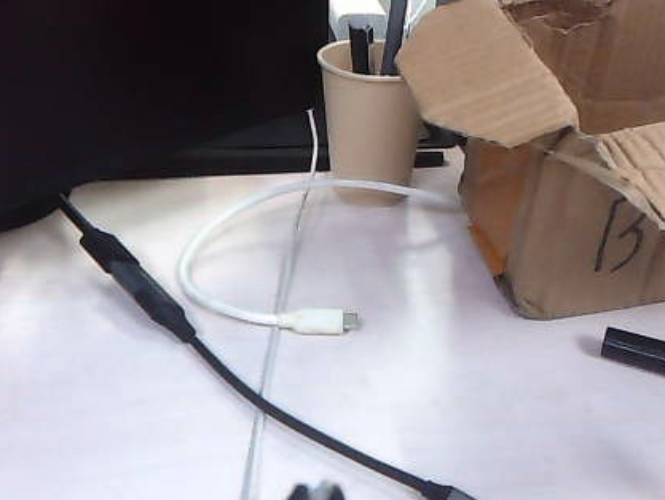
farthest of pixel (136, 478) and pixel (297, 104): Pixel (297, 104).
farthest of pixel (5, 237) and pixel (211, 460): Pixel (5, 237).
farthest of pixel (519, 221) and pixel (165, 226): Pixel (165, 226).
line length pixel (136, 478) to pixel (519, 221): 199 millimeters.
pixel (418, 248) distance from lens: 436 millimeters.
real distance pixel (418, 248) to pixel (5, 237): 241 millimeters.
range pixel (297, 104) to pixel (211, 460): 250 millimeters.
